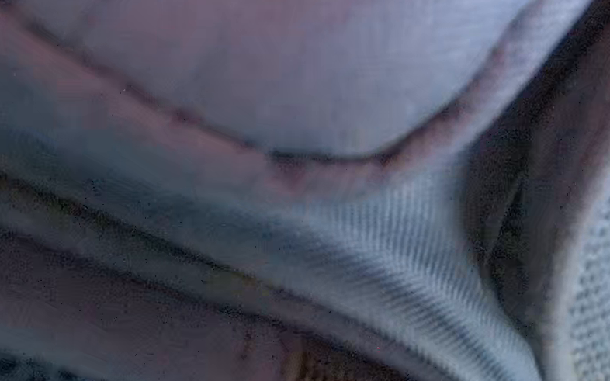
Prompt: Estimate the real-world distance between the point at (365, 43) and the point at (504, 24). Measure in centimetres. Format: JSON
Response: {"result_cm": 1.4}

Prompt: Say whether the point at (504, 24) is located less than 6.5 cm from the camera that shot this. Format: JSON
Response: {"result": true}

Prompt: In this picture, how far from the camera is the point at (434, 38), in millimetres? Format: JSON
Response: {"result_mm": 50}

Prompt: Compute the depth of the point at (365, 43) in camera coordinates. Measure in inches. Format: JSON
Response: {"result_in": 2.0}

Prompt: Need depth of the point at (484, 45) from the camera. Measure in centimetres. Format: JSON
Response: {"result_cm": 5.1}

